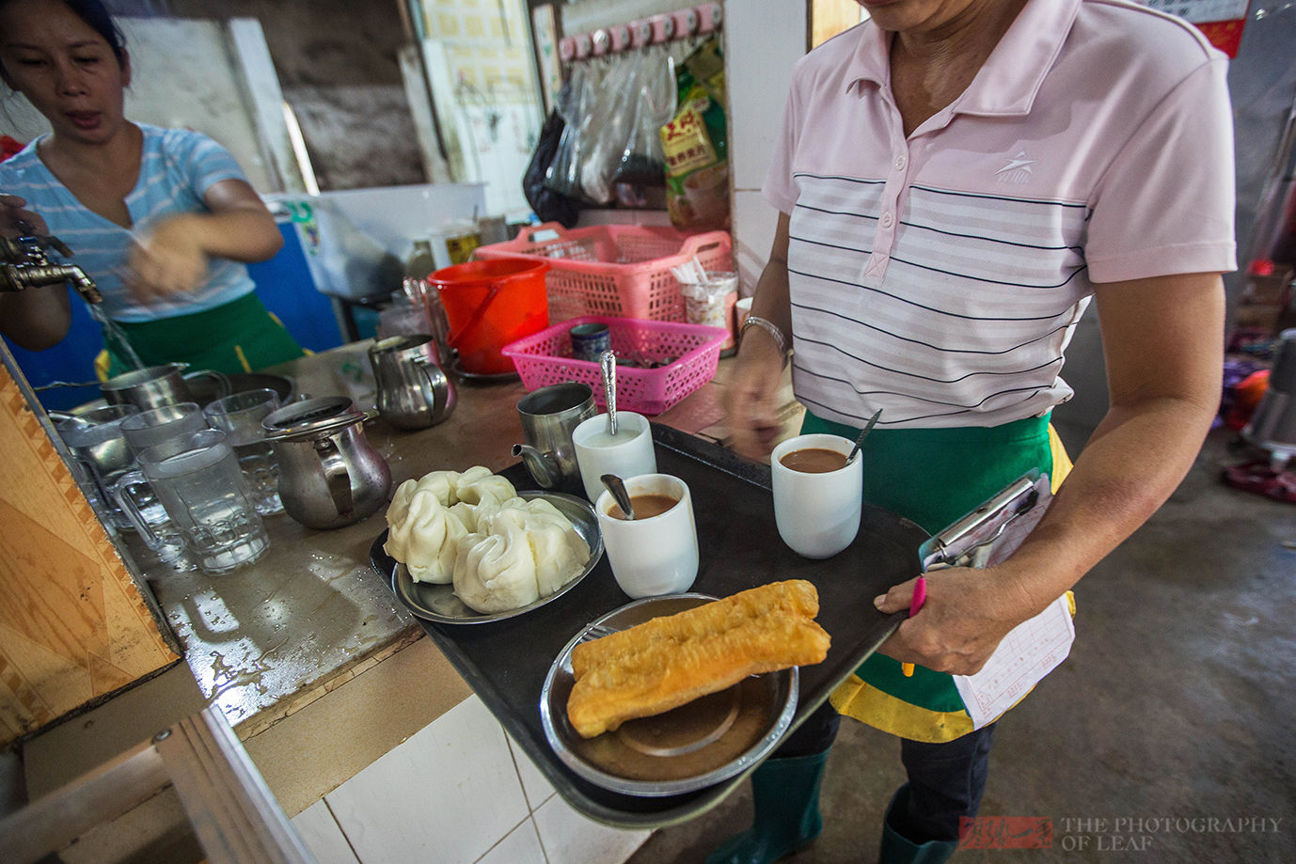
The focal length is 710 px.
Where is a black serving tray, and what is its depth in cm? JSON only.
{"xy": [720, 575], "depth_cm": 60.8}
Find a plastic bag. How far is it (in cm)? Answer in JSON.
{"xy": [699, 146], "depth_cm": 120.8}
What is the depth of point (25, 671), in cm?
53.1
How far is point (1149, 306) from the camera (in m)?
0.523
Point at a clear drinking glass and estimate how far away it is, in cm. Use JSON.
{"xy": [143, 494], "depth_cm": 77.3}
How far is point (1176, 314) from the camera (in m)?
0.516
